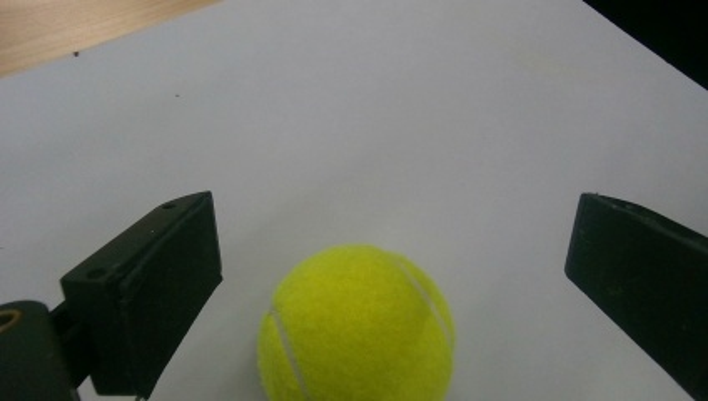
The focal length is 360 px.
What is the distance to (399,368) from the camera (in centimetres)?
9.9

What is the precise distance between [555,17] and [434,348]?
0.333 metres

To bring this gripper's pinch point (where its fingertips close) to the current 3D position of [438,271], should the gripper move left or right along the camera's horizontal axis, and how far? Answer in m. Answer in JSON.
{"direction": "right", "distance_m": 0.033}

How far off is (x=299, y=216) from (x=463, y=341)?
3.90 inches

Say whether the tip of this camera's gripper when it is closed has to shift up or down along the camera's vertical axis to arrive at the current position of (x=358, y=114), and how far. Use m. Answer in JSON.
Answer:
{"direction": "up", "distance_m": 0.054}

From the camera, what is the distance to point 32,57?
0.635 feet

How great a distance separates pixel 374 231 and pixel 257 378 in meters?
0.086

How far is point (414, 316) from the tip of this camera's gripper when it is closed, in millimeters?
33

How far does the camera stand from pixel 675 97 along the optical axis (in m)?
0.307

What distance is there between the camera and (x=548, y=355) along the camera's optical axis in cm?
17.9

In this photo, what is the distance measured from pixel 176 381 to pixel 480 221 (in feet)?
0.543

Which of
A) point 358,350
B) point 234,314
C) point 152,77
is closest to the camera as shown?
point 358,350

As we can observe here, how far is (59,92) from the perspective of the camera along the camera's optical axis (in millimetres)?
181

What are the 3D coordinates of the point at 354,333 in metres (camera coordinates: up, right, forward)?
(-0.037, 0.000, 0.100)

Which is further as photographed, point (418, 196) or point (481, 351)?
point (418, 196)

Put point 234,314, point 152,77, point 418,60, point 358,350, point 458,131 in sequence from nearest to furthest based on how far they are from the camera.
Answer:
point 358,350 < point 234,314 < point 152,77 < point 458,131 < point 418,60

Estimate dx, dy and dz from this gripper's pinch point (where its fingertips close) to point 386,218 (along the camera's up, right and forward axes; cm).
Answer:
(-0.7, 0.7, 8.1)

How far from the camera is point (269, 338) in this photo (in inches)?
4.42

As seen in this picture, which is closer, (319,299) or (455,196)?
(319,299)

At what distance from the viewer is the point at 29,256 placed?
0.146m

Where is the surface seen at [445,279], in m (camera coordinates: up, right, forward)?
(-0.040, 0.046, 0.184)

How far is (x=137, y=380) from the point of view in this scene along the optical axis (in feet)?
0.205

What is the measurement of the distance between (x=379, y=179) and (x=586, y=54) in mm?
239

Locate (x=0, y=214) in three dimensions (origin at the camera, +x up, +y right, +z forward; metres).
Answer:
(-0.006, -0.148, 0.151)

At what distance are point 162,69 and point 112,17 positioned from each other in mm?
53

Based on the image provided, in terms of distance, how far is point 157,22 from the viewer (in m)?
0.222

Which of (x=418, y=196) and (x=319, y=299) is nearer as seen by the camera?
(x=319, y=299)
